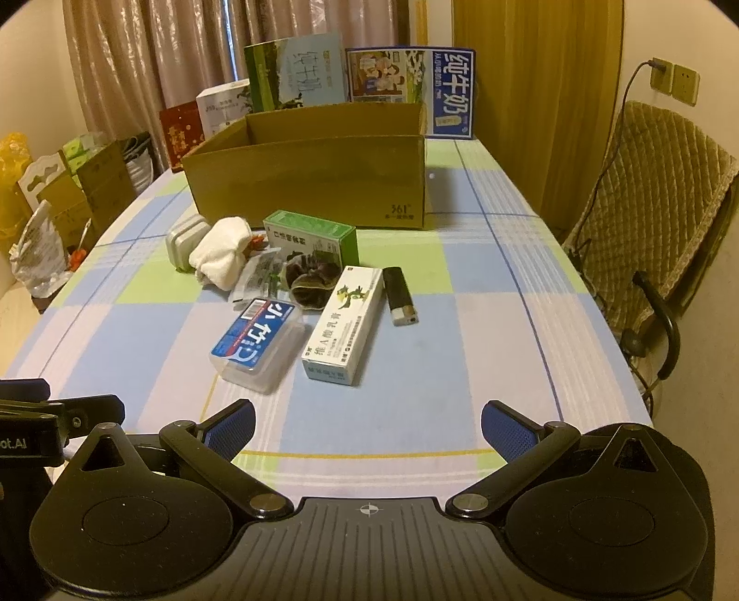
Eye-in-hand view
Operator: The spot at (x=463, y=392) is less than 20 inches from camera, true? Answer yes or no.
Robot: Yes
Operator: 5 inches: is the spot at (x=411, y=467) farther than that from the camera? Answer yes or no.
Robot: Yes
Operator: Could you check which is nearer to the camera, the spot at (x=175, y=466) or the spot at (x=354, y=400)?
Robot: The spot at (x=175, y=466) is nearer.
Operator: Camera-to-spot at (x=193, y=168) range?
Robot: Roughly 16.2 inches.
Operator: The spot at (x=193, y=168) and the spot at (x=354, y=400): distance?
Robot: approx 15.4 inches
